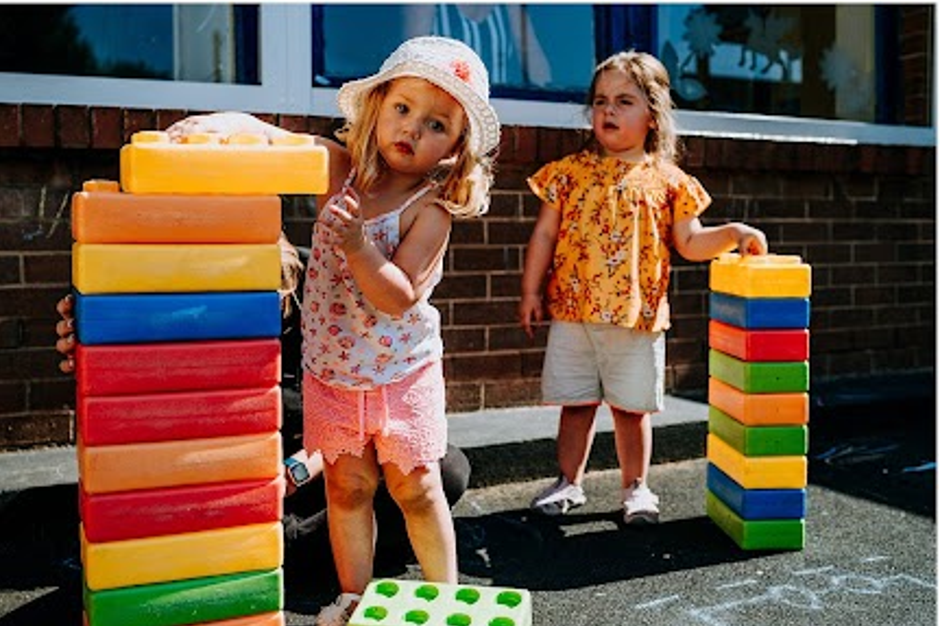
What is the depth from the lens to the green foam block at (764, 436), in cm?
319.1
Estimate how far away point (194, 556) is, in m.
1.982
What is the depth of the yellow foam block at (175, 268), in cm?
192.4
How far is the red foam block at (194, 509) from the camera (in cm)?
197.6
